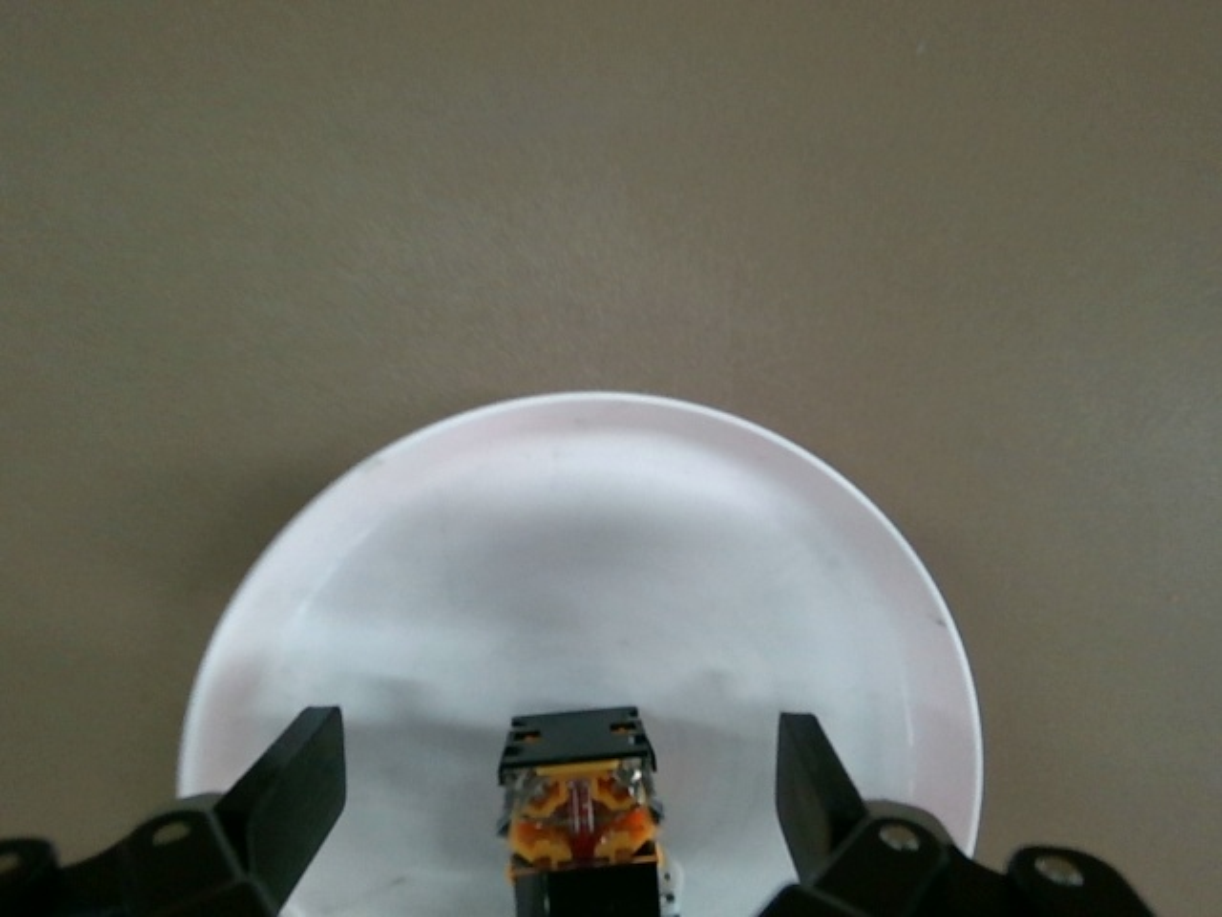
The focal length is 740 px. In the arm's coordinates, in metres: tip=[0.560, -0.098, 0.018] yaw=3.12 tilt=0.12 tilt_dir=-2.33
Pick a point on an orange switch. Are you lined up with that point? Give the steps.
Orange switch: at (577, 812)
Where the gripper would land: (566, 719)
Gap right in the picture ~ 0.001 m
Gap up in the picture ~ -0.013 m
Picture right, in the arm's axes = (cos(yaw), sin(yaw)) = (cos(3.12), sin(3.12)) = (-1.000, 0.022)
Picture up, in the arm's axes = (-sin(yaw), cos(yaw)) = (-0.022, -1.000)
Move = gap right * picture right + gap up * picture up = 0.001 * (-1.000, 0.022) + (-0.013) * (-0.022, -1.000) = (-0.001, 0.013) m
New position = tip + move = (0.560, -0.098) + (-0.001, 0.013) = (0.559, -0.085) m
Length of the move = sqrt((-0.001)**2 + 0.013**2) = 0.013 m
Lined up (within 0.02 m)? 0.013 < 0.02, so yes
